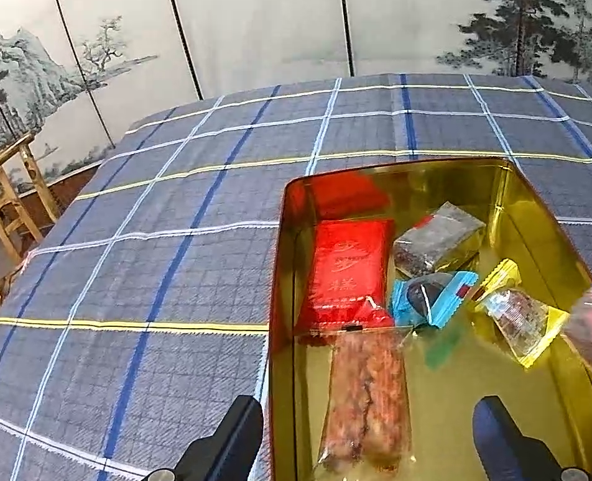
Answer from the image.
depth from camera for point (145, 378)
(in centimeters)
About 24.3 cm.
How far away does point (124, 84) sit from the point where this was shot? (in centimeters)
Looks like 122.1 cm.
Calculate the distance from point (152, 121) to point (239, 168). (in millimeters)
approx 358 mm
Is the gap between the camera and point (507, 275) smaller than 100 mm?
no
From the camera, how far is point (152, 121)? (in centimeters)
I'd estimate 67.2 cm.
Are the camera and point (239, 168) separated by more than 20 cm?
yes
